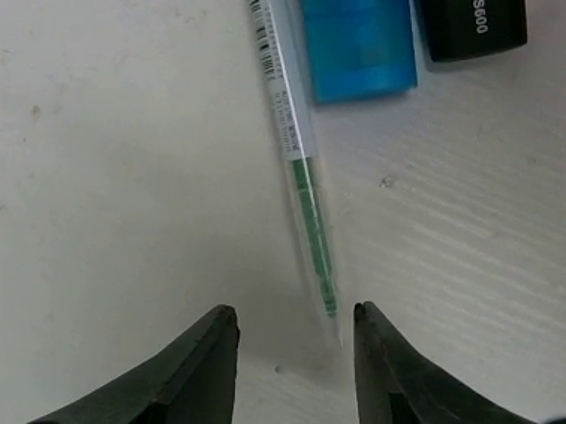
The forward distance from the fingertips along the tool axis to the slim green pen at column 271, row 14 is 6.4 centimeters.
